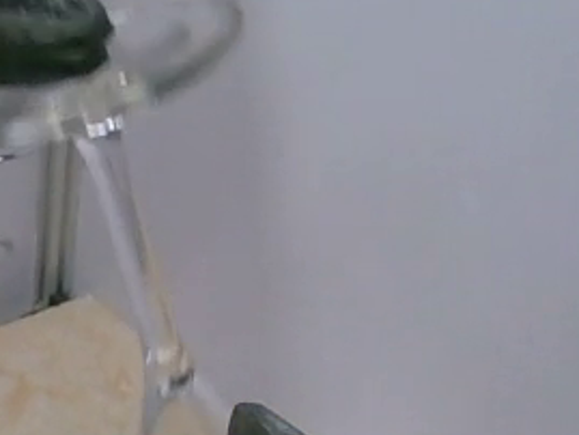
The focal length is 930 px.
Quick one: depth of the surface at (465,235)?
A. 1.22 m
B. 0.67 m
B
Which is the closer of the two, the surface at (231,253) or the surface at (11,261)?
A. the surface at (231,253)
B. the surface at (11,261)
A
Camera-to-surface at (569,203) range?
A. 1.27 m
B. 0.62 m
B
